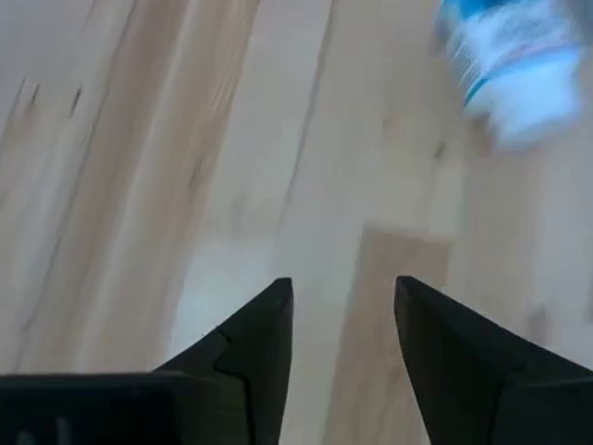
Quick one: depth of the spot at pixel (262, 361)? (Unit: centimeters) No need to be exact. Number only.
7
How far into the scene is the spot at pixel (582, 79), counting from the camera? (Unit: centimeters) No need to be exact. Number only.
22
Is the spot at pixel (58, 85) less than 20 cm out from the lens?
no
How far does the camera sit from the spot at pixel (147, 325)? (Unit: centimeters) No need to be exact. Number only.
21
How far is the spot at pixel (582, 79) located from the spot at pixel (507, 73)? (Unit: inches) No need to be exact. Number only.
3
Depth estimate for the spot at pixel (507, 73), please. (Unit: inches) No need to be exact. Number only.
7
